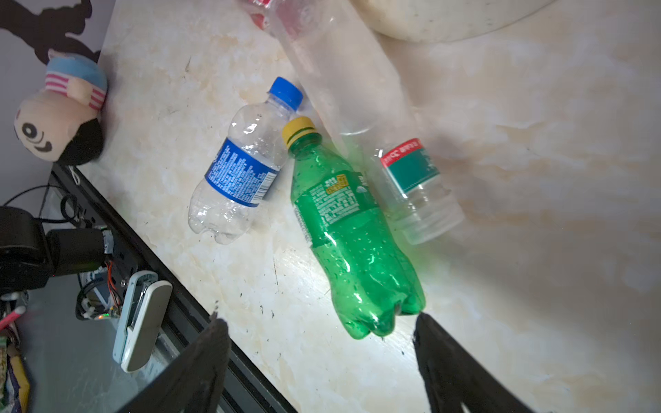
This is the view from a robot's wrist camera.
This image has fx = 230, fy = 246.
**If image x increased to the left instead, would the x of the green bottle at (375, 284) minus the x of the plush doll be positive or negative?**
negative

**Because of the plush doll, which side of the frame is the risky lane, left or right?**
left

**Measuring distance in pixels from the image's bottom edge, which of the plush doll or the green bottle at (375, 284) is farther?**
the plush doll

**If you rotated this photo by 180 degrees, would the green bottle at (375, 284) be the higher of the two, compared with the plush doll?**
yes

